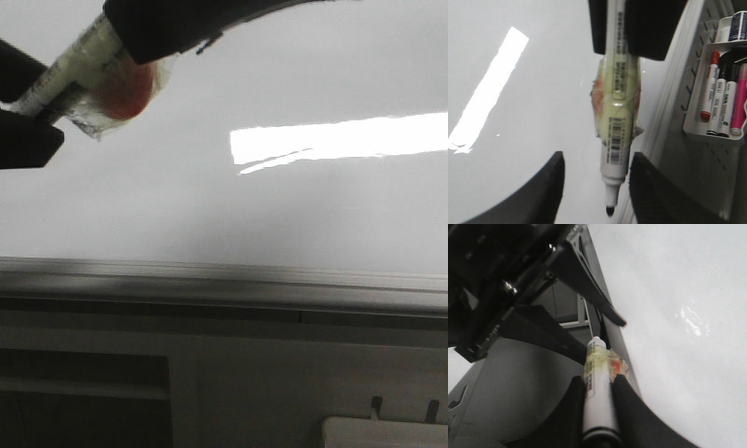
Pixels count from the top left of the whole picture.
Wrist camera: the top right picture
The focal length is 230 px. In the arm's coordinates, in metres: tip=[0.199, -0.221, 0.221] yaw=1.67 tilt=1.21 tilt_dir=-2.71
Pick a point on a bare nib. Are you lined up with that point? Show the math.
Bare nib: pixel (610, 210)
Going straight down, the gripper lands at: (598, 169)
Offset right in the image ≈ -0.009 m, ignoring height (the point only appears right of the landing spot because of the viewpoint)
Offset up in the image ≈ -0.012 m
Image right, in the arm's axes = (cos(yaw), sin(yaw)) = (cos(1.67), sin(1.67)) = (-0.099, 0.995)
Image up, in the arm's axes = (-sin(yaw), cos(yaw)) = (-0.995, -0.099)
Move = offset right × image right + offset up × image up = -0.009 × (-0.099, 0.995) + (-0.012) × (-0.995, -0.099) = (0.013, -0.008) m
New position = tip + move = (0.199, -0.221) + (0.013, -0.008) = (0.212, -0.229) m
Distance to move = √(0.013² + (-0.008)²) = 0.015 m
Lined up (within 0.02 m)? 0.015 < 0.02, so yes
